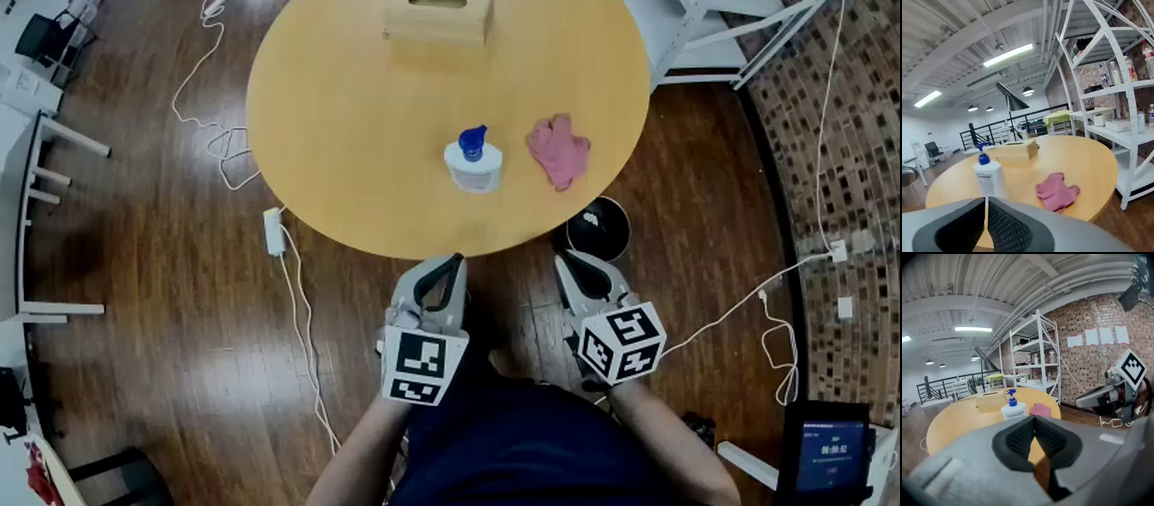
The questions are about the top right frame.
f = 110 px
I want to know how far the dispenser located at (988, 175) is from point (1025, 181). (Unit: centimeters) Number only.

18.9

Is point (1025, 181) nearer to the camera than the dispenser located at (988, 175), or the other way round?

dispenser located at (988, 175)

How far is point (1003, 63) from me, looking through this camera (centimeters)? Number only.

355.7

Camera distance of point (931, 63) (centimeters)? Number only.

177.9

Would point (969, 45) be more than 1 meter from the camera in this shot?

Yes

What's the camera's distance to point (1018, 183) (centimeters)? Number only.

39.0

